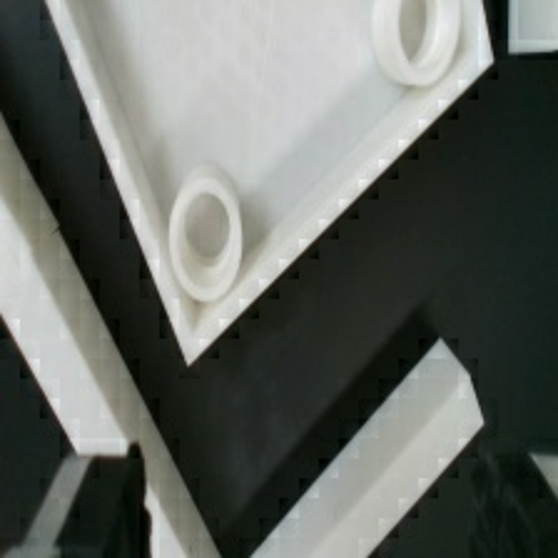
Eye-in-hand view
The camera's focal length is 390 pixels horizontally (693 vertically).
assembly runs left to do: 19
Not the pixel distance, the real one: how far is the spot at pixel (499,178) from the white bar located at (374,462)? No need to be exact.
0.11 meters
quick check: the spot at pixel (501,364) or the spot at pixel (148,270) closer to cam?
the spot at pixel (148,270)
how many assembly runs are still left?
There are 19 assembly runs left.
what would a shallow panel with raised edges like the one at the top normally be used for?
probably holding parts or furniture assembly
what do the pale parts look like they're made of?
probably white plastic
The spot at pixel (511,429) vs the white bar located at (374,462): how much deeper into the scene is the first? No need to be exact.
0.03 meters
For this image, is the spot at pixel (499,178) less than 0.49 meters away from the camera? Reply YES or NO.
YES
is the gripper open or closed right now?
looks open
